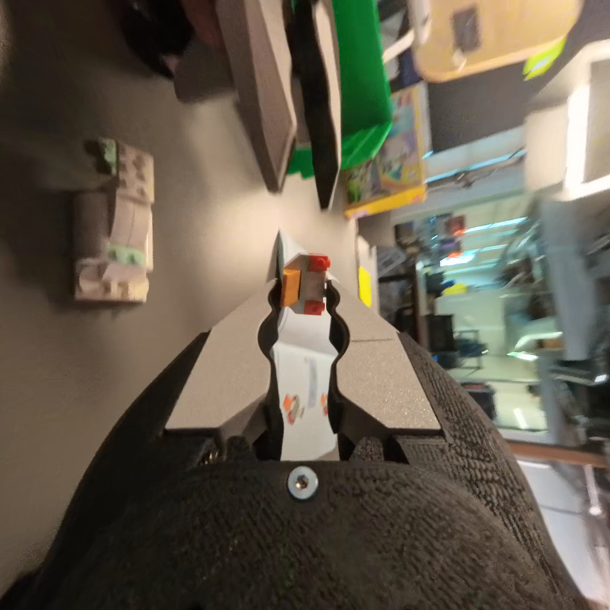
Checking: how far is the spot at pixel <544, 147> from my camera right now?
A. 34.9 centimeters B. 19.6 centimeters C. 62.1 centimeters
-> C
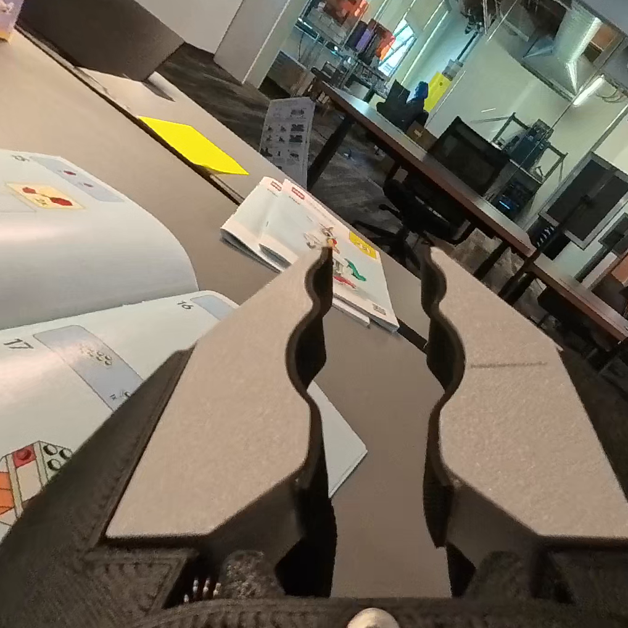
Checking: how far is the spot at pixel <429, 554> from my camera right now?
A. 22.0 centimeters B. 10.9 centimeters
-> A
